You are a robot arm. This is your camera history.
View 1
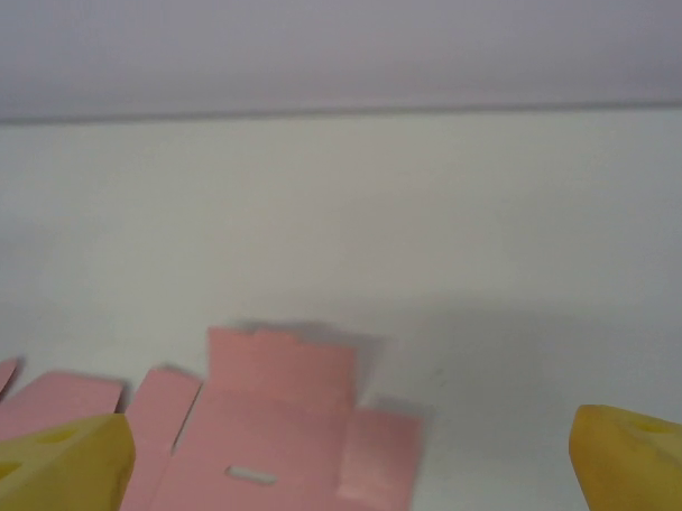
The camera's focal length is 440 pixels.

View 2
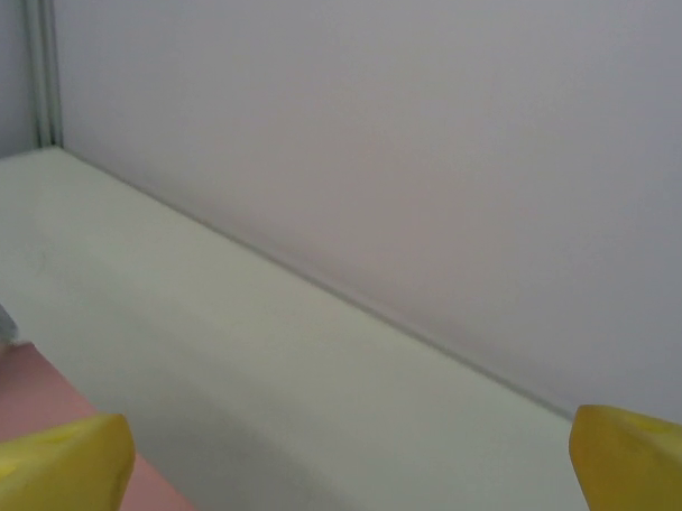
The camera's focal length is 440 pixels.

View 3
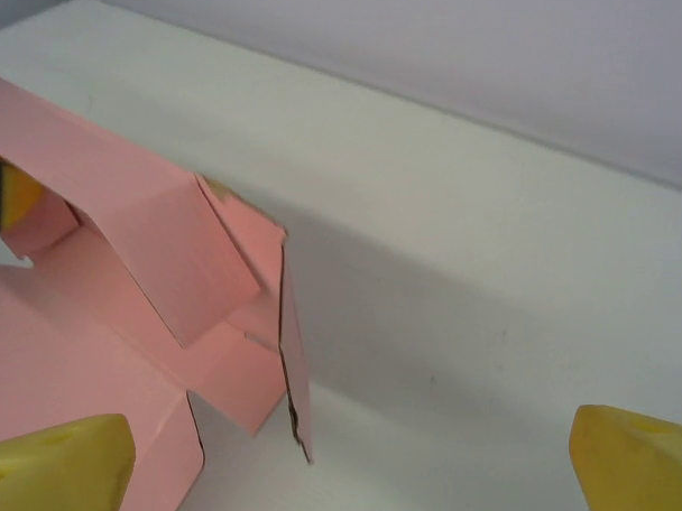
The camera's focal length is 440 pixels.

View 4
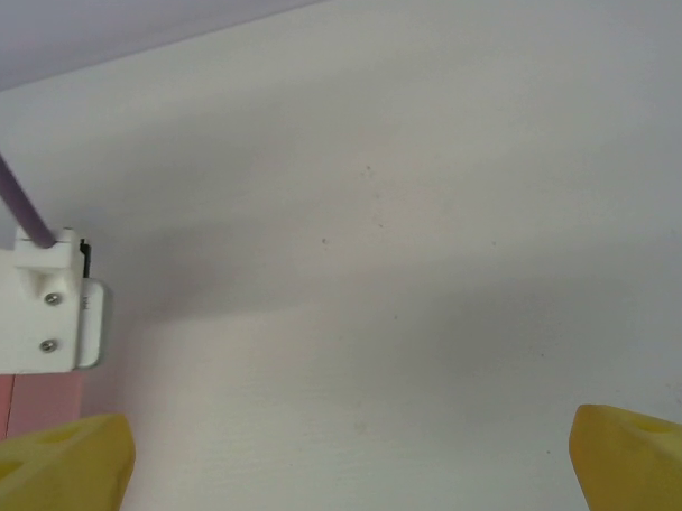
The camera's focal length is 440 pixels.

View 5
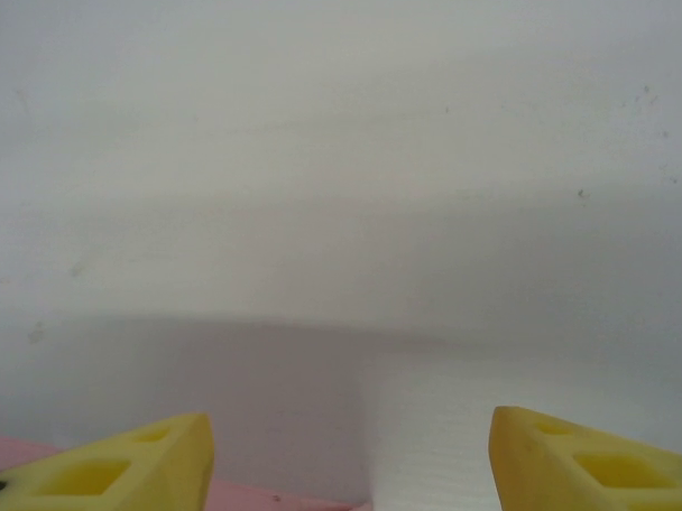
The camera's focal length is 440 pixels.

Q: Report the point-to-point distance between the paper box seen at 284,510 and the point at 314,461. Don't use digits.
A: twenty-eight millimetres
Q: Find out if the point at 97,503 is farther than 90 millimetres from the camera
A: no
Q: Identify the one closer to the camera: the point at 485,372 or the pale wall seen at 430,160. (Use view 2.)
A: the pale wall seen at 430,160
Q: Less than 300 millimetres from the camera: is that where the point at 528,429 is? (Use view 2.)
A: no
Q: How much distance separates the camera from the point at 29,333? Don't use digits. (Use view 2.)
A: four hundred thirty-five millimetres
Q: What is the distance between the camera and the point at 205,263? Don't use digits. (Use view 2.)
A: five hundred ninety-eight millimetres
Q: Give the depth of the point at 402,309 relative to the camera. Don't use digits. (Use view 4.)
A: two hundred eighty-seven millimetres
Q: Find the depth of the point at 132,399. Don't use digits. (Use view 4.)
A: three hundred four millimetres
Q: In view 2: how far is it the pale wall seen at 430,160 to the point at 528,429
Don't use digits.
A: three hundred forty-five millimetres
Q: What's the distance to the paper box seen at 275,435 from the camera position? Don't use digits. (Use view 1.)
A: two hundred forty-eight millimetres
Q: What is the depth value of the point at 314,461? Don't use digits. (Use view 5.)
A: two hundred twenty-three millimetres
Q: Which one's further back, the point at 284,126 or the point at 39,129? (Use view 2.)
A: the point at 39,129
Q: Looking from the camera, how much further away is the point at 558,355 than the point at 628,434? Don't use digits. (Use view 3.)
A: two hundred fifty-nine millimetres
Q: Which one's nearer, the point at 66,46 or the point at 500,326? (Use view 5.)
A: the point at 500,326
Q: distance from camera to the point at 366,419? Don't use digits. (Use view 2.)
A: four hundred seventy-one millimetres
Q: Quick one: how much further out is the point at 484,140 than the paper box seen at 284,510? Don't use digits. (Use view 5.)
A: forty millimetres
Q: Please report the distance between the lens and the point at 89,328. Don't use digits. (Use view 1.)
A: three hundred fourteen millimetres
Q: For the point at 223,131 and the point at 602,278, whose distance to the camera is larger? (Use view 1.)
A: the point at 223,131
